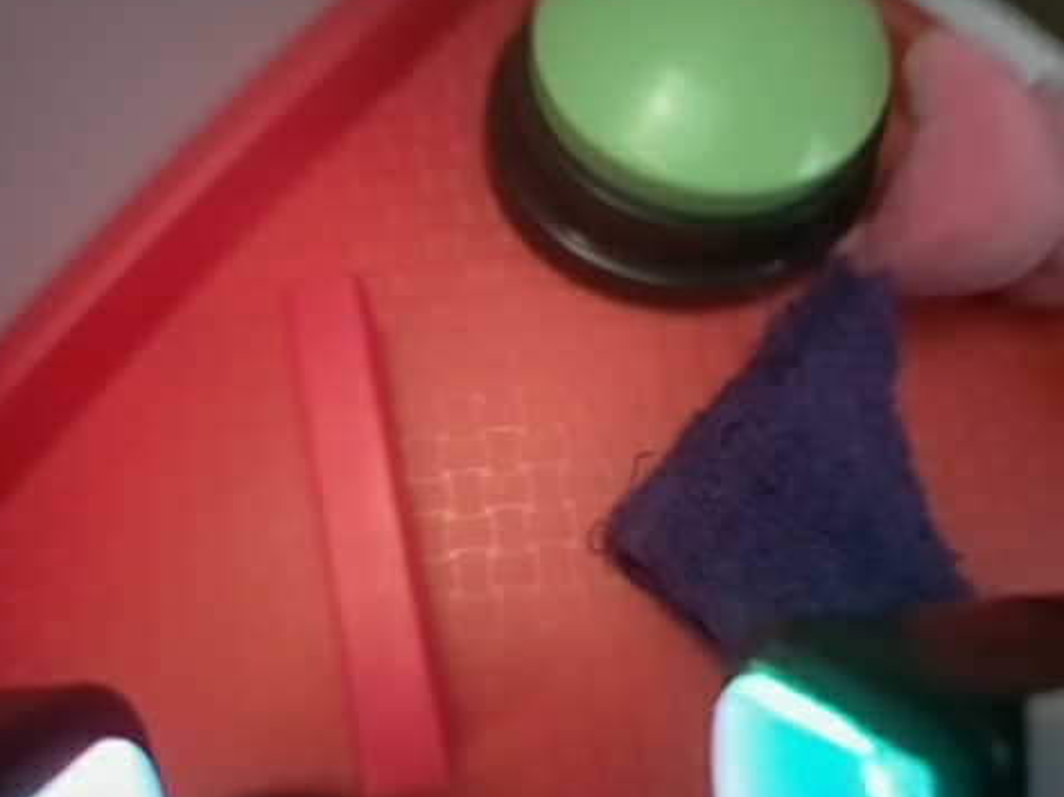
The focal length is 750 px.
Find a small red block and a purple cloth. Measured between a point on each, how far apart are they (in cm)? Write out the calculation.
Small red block: pixel (369, 538), depth ≈ 13.0 cm
Purple cloth: pixel (791, 484), depth ≈ 13.9 cm
Difference in the image plane ≈ 7.9 cm
Depth difference = 13.9 - 13.0 = 0.9 cm
Straight-line distance = sqrt(difference in the image plane^2 + depth difference^2) = sqrt(7.9^2 + 0.9^2) = 8.0 cm
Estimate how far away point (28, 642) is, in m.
0.15
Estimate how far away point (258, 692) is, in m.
0.15
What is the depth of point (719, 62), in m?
0.14
